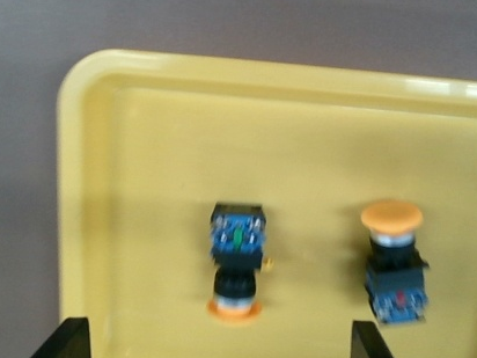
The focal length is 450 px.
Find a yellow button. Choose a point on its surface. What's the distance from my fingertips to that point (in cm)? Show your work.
Where the fingertips would meet: pixel (224, 330), depth ≈ 16.4 cm
Yellow button: pixel (394, 218), depth ≈ 28.9 cm
Forward = object depth − fingertip depth = 28.9 − 16.4 = 12.5 cm
Right of the fingertips ≈ 10.1 cm
Down from the fingertips ≈ -2.7 cm
Distance = √(forward² + right² + down²) = √(12.5² + 10.1² + (-2.7)²) = 16.3 cm
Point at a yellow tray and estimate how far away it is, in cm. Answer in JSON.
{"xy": [167, 136], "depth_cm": 30.2}
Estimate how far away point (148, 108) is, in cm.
29.8
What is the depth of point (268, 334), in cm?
33.7
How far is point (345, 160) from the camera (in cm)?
30.7
